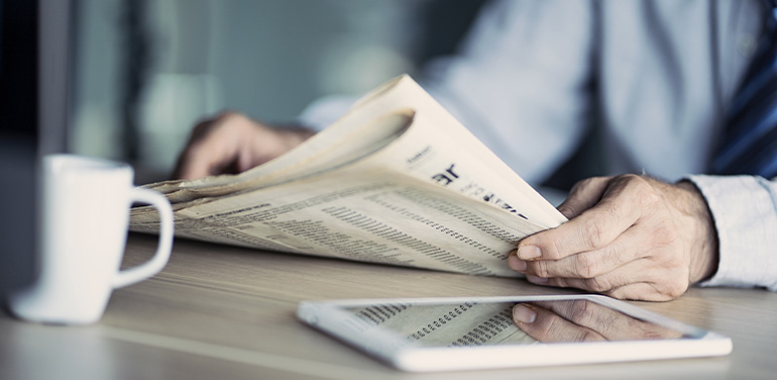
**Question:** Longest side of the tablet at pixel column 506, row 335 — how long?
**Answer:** It comes to about 24.6cm.

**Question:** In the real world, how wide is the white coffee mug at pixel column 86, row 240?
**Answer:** 9.0cm, roughly.

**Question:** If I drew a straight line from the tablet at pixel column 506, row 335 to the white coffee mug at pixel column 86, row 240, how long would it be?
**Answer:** Just about 23.6cm.

